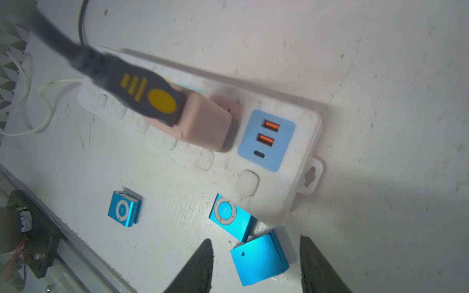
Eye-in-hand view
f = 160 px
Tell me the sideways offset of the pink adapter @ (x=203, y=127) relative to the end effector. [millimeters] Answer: 25 mm left
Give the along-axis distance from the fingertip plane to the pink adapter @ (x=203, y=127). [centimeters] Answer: 3.3 cm
